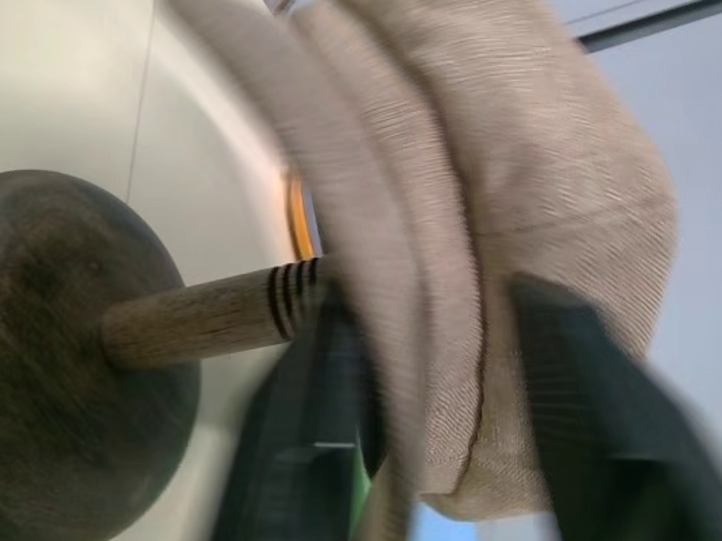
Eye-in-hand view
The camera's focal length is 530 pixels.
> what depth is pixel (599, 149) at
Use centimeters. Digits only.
10.2
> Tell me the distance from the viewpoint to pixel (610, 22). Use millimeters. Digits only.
806
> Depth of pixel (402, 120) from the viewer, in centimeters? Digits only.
10.5
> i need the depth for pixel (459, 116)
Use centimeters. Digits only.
10.4
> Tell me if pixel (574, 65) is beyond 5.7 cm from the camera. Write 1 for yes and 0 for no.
1
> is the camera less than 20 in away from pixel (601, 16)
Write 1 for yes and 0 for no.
0
